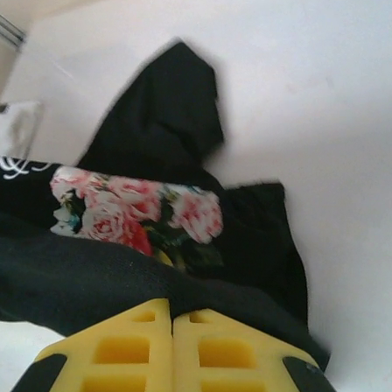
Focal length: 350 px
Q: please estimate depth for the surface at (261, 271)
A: Somewhere near 302 millimetres.
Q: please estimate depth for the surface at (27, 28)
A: Somewhere near 799 millimetres.
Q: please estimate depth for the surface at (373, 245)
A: Somewhere near 299 millimetres.
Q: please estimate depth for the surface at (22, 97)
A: Somewhere near 683 millimetres.
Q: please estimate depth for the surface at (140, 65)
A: Somewhere near 525 millimetres.
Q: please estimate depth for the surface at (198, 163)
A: Somewhere near 383 millimetres.
